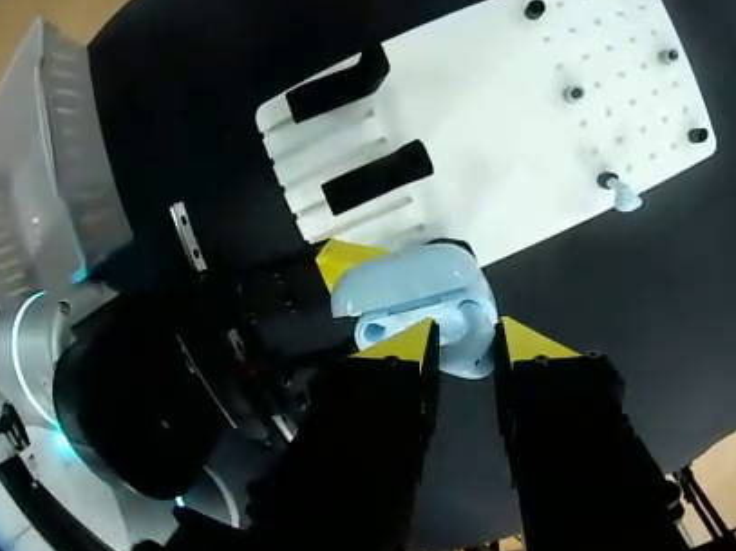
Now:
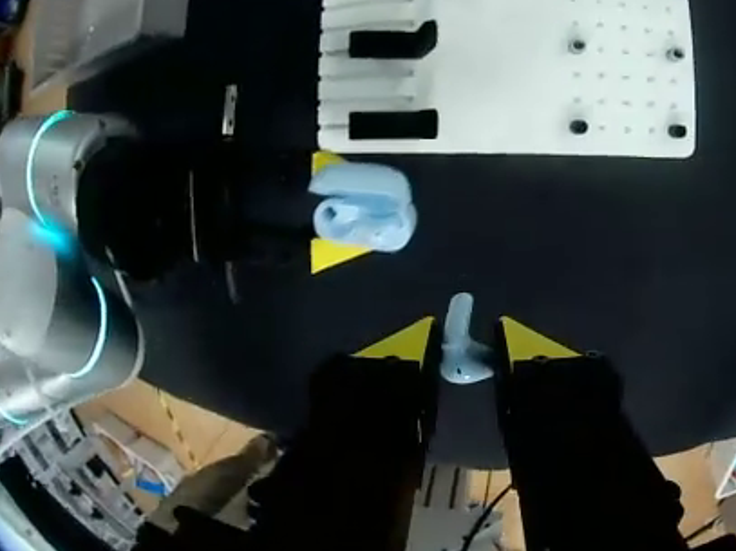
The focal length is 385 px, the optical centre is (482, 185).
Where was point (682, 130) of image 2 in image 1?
[703, 133]
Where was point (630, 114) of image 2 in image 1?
[649, 139]
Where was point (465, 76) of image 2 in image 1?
[471, 177]
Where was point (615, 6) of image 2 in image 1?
[591, 27]
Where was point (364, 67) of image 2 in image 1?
[352, 215]
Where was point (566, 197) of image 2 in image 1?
[620, 249]
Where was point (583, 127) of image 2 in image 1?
[610, 177]
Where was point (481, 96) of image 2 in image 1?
[498, 191]
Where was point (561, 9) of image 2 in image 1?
[539, 56]
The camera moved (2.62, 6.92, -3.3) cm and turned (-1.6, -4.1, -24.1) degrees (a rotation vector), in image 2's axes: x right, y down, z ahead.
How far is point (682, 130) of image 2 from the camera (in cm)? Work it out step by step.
In image 1: (703, 133)
Lens distortion: too large to triangulate
Depth ≈ 26.2 cm
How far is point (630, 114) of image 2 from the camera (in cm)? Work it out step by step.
In image 1: (649, 139)
Lens distortion: too large to triangulate
Depth ≈ 27.1 cm
